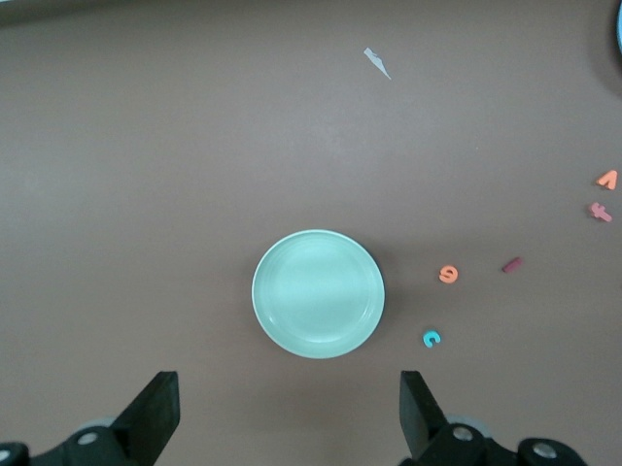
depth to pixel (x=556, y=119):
51.8 centimeters
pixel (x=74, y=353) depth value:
64.6 centimeters
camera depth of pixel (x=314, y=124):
55.2 centimeters
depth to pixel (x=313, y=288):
58.2 centimeters
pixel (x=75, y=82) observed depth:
57.8 centimeters
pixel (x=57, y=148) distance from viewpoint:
59.6 centimeters
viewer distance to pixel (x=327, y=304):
58.3 centimeters
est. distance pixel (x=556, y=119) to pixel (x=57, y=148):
75.0 centimeters
